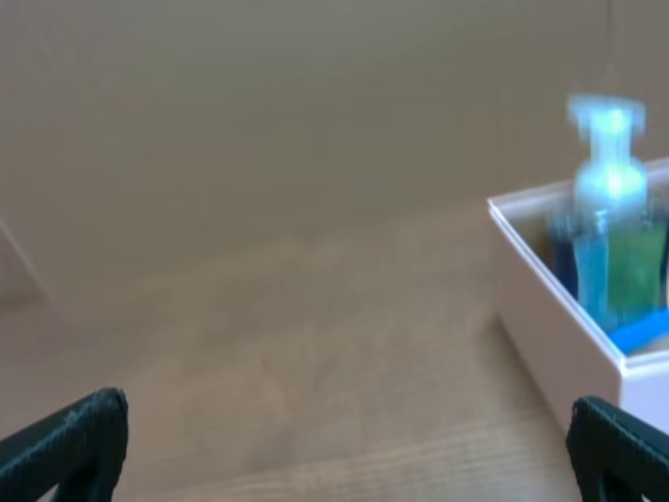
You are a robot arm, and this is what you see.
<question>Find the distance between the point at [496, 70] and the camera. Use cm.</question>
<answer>54.6 cm</answer>
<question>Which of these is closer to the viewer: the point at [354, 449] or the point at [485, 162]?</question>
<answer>the point at [354, 449]</answer>
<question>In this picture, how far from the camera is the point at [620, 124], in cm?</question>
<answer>26.1 cm</answer>
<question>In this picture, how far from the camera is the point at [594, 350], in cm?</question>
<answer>20.5 cm</answer>
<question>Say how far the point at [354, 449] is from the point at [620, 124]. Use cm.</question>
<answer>26.5 cm</answer>
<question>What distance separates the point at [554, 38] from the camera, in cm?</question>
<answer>53.2 cm</answer>
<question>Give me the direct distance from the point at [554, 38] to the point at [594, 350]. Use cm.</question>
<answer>46.8 cm</answer>
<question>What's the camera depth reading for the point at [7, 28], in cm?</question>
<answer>50.5 cm</answer>
